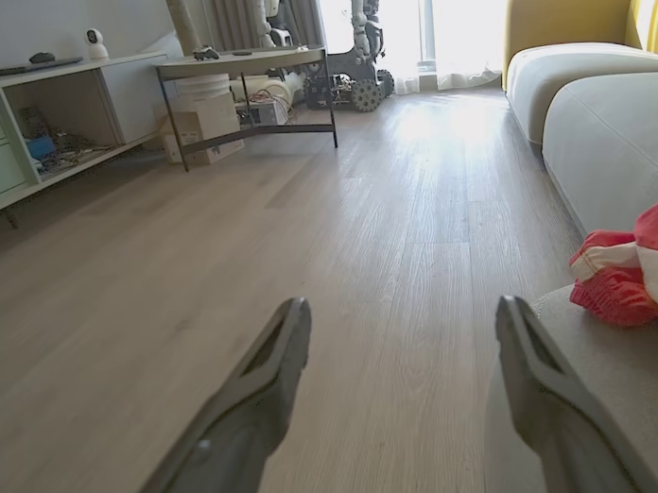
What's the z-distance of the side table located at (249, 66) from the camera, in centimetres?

213.1 centimetres.

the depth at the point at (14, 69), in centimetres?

206.6 centimetres.

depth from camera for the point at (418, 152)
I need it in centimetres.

218.7 centimetres.

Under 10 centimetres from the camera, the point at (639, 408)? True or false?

False.

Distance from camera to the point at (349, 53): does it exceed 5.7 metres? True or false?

False.

